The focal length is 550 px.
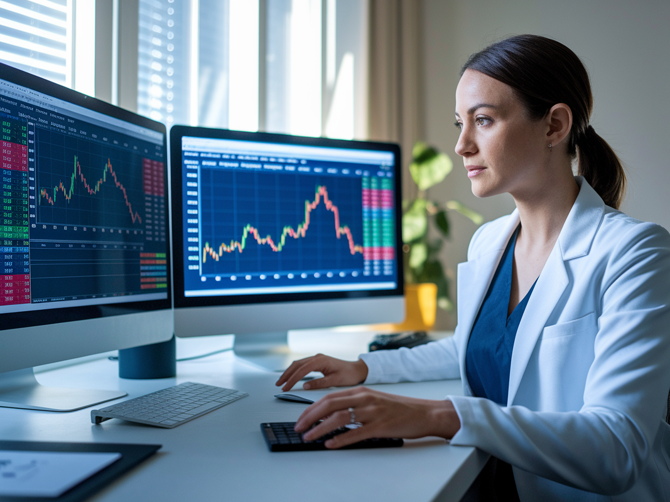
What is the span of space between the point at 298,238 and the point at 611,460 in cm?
85

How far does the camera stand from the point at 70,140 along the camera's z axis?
955mm

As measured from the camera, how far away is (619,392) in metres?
0.74

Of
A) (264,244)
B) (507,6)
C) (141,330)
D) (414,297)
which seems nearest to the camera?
(141,330)

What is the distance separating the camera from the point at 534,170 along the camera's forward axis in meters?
1.10

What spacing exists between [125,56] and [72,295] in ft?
3.04

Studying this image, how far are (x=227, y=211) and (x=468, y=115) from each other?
0.57m

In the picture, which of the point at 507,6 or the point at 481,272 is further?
the point at 507,6

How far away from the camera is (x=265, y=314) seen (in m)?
1.29

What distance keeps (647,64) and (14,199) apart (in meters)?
3.19

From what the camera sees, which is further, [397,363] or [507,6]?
[507,6]

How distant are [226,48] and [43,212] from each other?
5.03 feet

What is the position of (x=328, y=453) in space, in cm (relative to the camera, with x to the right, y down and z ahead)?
(-1, 25, 67)

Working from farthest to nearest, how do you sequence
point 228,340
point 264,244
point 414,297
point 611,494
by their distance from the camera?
1. point 414,297
2. point 228,340
3. point 264,244
4. point 611,494

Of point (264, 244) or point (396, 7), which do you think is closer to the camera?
point (264, 244)

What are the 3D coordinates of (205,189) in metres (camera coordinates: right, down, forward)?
(-0.29, -0.14, 1.25)

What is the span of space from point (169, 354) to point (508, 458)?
0.74 m

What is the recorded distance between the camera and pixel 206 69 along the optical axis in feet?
6.89

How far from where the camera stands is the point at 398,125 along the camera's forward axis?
335 centimetres

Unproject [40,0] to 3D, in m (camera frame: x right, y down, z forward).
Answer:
(-0.75, -0.64, 1.40)

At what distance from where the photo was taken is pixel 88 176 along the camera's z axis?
99cm

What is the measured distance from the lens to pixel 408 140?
10.9 feet

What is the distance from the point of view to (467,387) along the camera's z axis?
1.10m
